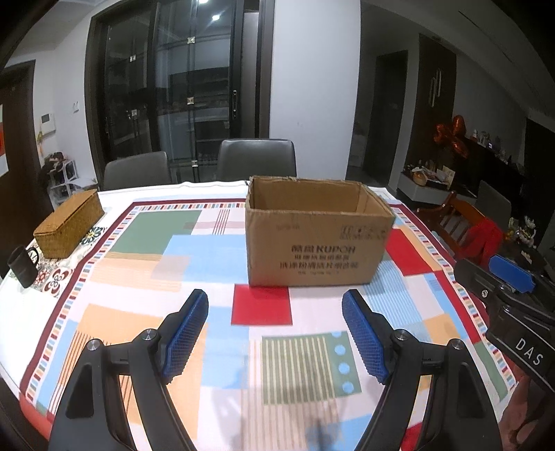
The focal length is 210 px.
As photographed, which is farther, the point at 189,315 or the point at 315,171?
the point at 315,171

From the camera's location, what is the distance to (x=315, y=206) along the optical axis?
0.439 meters

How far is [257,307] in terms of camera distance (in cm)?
33.7

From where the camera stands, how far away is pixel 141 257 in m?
0.414

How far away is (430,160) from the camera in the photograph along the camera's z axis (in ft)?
6.863

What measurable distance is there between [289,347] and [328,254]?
0.505 ft

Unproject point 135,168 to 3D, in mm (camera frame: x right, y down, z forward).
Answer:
(-632, -305, 782)

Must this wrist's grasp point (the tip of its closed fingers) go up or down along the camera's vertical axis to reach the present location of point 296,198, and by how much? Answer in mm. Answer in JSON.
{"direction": "up", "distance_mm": 111}

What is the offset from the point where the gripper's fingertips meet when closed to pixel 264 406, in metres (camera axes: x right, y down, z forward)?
(-0.013, 0.181, 0.076)

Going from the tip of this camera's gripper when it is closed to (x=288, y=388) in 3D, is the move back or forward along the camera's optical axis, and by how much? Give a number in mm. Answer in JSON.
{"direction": "forward", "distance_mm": 98}

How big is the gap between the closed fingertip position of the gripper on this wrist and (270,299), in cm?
23.3

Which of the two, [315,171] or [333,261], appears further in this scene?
[315,171]

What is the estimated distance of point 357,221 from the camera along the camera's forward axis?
11.54 inches

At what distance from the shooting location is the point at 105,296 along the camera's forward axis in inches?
12.43

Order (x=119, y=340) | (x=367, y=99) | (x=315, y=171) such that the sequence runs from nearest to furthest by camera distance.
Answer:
(x=119, y=340), (x=315, y=171), (x=367, y=99)

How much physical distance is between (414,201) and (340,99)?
161.7 centimetres

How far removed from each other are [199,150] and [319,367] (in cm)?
164.7

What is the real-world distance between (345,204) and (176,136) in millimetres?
1518

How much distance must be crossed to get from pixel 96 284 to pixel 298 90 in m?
1.451

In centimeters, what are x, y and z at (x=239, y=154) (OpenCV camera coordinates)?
(-16.9, -39.4, 96.7)

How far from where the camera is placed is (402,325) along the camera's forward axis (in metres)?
0.300

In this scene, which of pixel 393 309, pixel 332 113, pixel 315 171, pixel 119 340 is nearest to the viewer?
pixel 119 340

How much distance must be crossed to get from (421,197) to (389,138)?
1092 mm

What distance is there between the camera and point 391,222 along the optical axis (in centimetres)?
29.6

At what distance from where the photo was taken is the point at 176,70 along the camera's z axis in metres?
1.090

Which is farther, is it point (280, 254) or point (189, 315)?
point (280, 254)

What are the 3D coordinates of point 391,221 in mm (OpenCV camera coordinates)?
(180, -22, 296)
